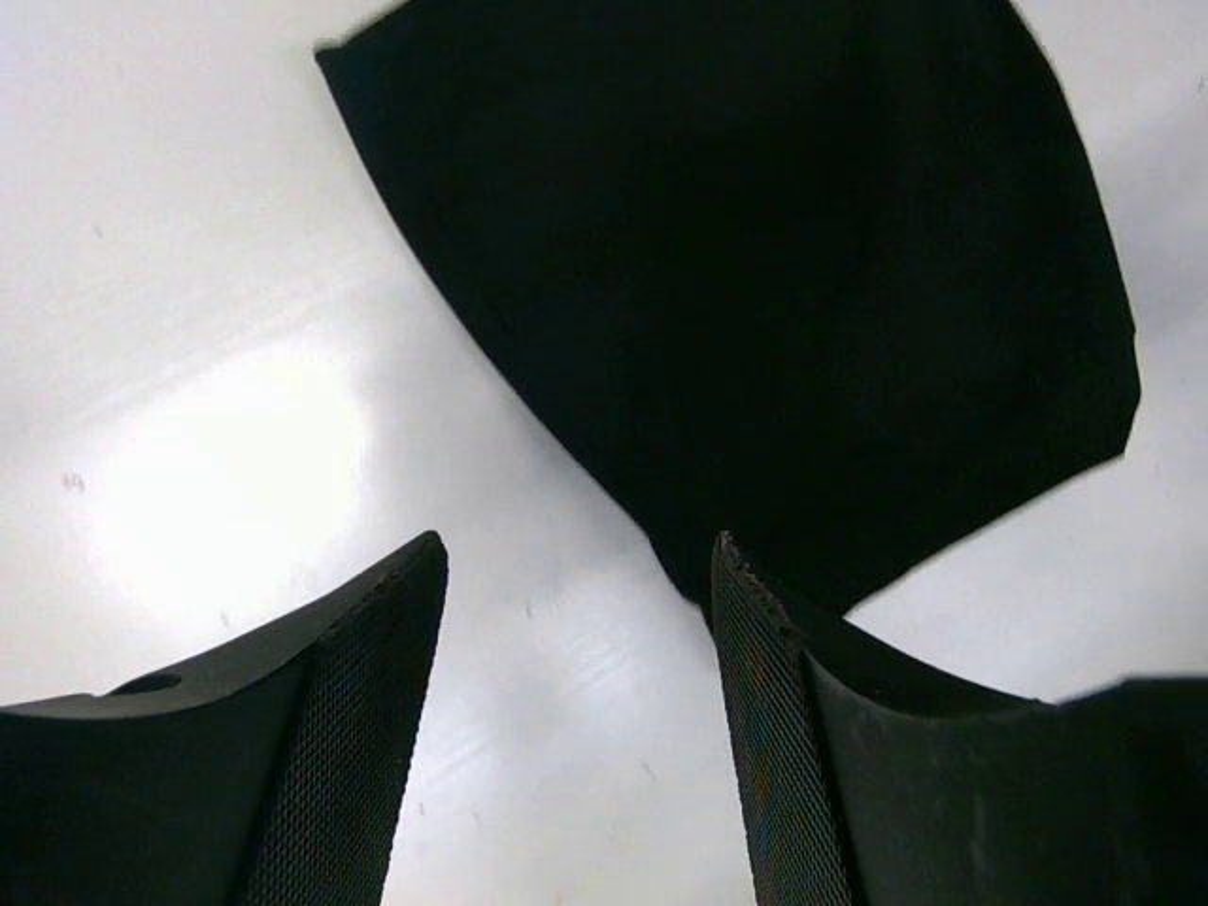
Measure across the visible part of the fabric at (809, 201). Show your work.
Real span ≈ 30.2 cm
Endpoints: (504, 375), (1049, 66)
Span in the image = √((1049 - 504)² + (375 - 66)²) = 627 px
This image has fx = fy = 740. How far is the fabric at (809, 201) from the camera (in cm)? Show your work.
Distance from the camera = focal length × real span / span in the image = 740 × 30.2 / 627 = 35.6 cm
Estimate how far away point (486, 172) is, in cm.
31.4
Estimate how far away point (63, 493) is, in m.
0.295
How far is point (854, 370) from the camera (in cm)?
36.3
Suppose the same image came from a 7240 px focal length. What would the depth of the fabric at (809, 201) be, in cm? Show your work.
Distance from the camera = focal length × real span / span in the image = 7240 × 30.2 / 627 = 348.7 cm
